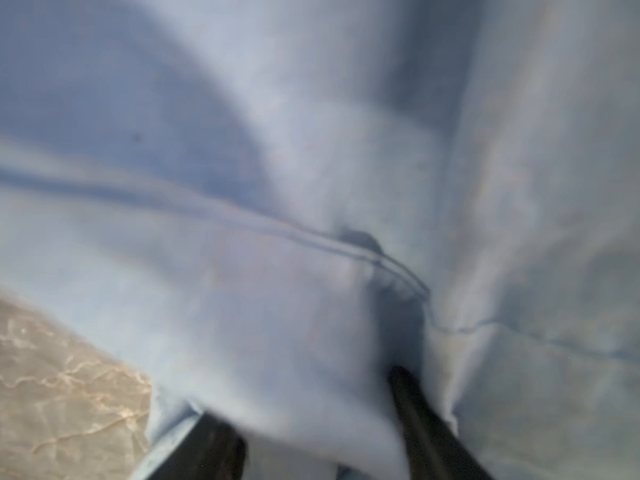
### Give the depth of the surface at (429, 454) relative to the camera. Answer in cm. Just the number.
6.4

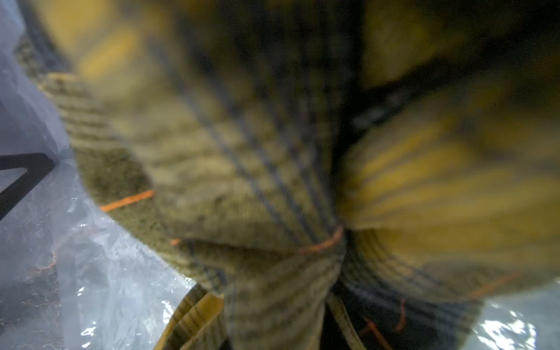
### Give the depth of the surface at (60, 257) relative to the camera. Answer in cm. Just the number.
21.5

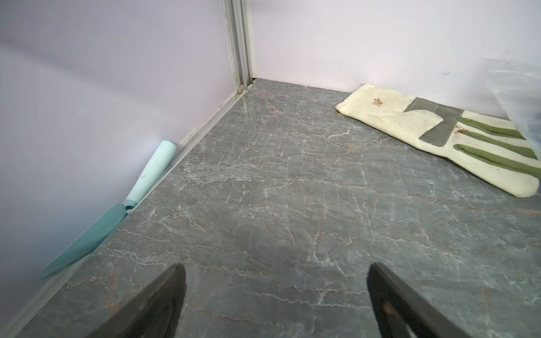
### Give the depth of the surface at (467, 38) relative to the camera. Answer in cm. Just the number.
31.1

